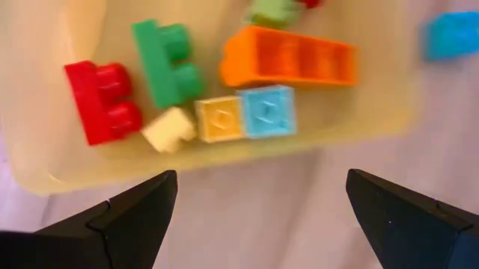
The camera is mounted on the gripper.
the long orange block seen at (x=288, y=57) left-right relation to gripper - right
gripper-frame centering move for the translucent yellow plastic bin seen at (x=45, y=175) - left: 19 cm, down: 5 cm
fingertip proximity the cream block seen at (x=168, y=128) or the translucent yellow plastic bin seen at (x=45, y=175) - the cream block
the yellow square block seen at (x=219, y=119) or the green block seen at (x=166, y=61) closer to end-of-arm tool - the yellow square block
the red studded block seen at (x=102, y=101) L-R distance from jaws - left: 12 cm
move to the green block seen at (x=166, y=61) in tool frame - left: 7 cm, up: 5 cm, forward: 9 cm
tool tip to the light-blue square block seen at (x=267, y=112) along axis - 7 cm
